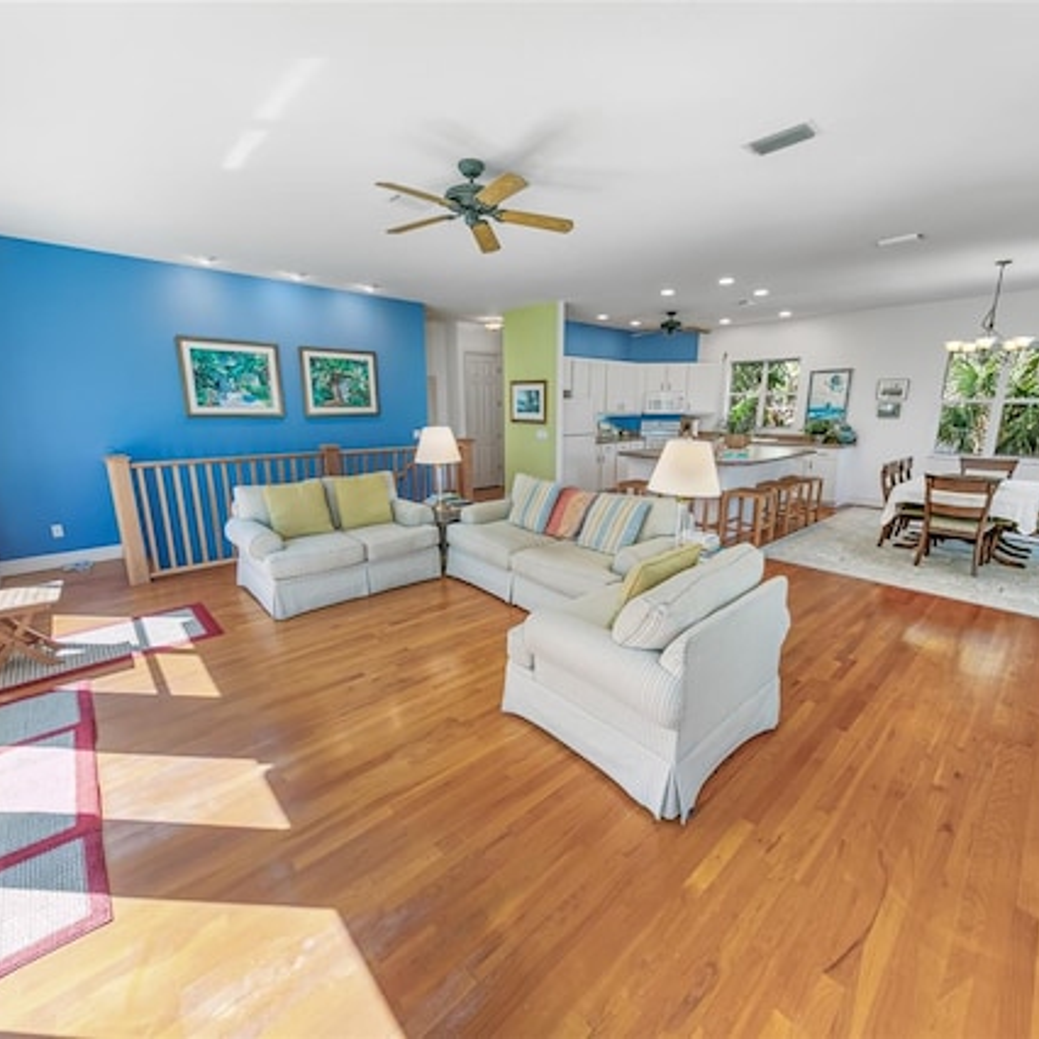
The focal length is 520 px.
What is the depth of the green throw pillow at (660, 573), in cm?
223.6
